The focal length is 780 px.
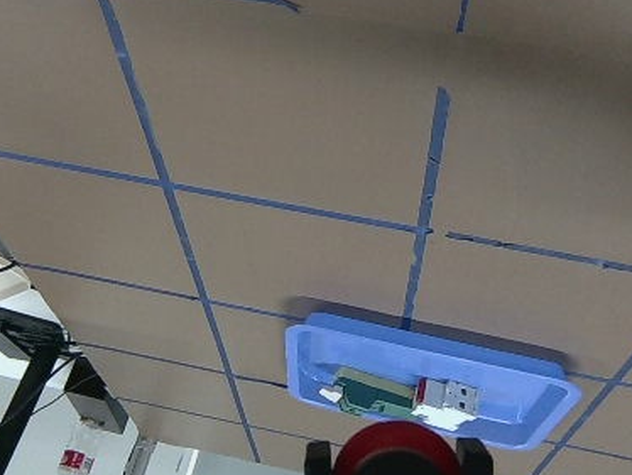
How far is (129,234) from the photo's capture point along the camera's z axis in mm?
828

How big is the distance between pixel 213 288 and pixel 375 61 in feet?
1.426

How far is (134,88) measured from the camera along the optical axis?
2.017 ft

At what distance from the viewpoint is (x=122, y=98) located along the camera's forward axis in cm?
63.1

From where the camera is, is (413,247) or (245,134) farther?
(413,247)

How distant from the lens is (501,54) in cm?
49.8

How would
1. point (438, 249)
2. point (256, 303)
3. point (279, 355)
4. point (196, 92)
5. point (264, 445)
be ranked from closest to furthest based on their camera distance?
1. point (196, 92)
2. point (438, 249)
3. point (256, 303)
4. point (279, 355)
5. point (264, 445)

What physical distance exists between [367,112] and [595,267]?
0.261 m

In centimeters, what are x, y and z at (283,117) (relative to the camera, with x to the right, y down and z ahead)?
(-2.5, -9.2, 60.3)

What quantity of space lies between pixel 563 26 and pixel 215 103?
0.878 feet

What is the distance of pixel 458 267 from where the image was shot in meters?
0.733

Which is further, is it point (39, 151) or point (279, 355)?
point (279, 355)

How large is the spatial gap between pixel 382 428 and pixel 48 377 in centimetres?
124.3

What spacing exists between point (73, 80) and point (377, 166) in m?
0.250

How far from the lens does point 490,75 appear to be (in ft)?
1.691

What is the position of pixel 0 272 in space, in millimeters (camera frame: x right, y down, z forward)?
(-450, 51, 1127)

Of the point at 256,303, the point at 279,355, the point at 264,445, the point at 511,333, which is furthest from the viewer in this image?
the point at 264,445

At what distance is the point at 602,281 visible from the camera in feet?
2.284

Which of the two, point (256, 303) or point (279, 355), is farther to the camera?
point (279, 355)

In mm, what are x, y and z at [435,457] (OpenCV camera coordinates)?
(33, 61, 217)

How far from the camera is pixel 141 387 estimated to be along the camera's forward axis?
4.248 feet

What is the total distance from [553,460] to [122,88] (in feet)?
2.809

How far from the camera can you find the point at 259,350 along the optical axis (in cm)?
103.1
